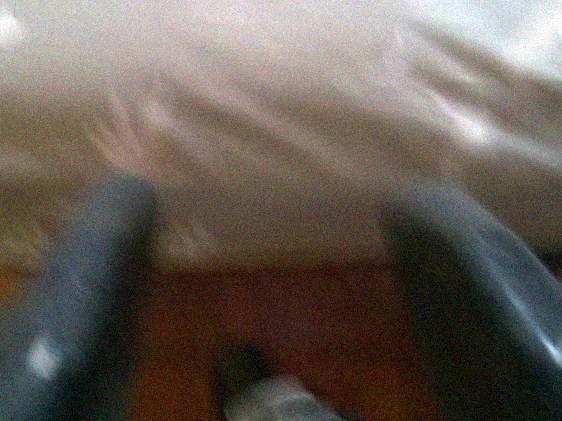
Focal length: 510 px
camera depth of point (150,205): 9.0 centimetres.
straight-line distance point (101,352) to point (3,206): 32.2 centimetres.
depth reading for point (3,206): 33.3 centimetres.
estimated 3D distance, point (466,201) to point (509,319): 2.7 centimetres.
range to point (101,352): 6.0 centimetres.
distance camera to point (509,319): 6.5 centimetres.
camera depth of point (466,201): 8.8 centimetres.
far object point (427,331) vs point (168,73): Point (168,73).
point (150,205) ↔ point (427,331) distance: 5.2 centimetres.
